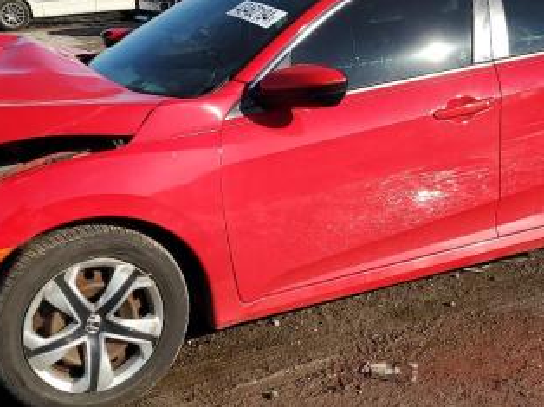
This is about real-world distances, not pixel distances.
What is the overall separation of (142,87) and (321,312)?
1.39m

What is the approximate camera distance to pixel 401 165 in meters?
3.64

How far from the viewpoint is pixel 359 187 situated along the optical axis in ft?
11.8

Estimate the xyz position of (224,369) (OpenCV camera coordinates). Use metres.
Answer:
(-0.20, 0.71, 3.69)

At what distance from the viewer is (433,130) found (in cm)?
370

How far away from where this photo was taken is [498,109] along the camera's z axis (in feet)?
12.5

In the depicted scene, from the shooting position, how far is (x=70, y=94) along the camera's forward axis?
11.4ft

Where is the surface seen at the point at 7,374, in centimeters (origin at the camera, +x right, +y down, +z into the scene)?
(-96, 62, 316)

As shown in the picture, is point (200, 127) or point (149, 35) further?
point (149, 35)

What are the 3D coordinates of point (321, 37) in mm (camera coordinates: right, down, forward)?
(211, -709, 3639)

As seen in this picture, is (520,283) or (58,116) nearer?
(58,116)

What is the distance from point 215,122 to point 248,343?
111cm

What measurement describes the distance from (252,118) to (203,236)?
1.66ft

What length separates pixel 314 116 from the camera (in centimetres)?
349

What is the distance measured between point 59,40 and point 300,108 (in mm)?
13988

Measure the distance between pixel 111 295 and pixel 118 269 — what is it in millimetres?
103

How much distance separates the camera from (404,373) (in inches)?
141

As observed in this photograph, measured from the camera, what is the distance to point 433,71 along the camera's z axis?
3.77 m

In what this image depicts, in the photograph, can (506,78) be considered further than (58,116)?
Yes

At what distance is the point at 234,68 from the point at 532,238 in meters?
1.66

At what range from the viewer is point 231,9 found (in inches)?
161
